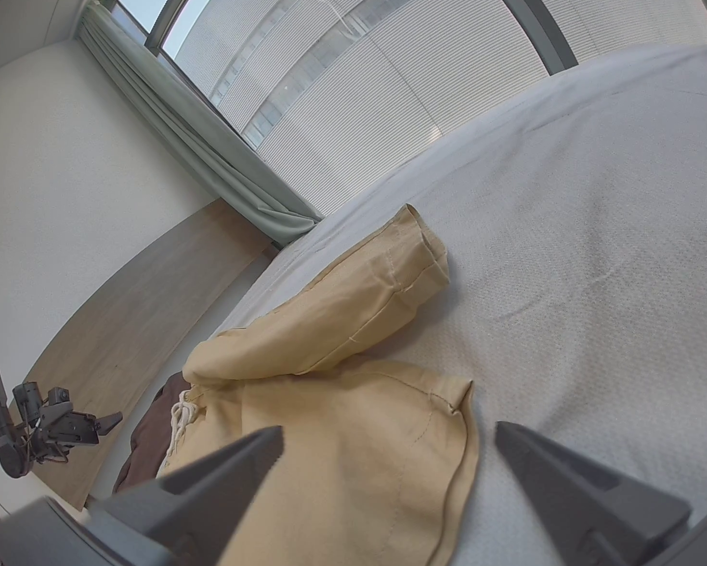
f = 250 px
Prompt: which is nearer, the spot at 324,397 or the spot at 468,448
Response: the spot at 468,448

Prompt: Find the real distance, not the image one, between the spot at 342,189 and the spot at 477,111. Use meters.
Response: about 0.727 m

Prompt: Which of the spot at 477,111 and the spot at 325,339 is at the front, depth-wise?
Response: the spot at 325,339

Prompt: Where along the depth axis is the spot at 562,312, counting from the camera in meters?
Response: about 0.076 m

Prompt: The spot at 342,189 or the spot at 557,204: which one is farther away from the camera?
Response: the spot at 342,189

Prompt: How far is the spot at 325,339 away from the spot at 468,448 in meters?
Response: about 0.083 m

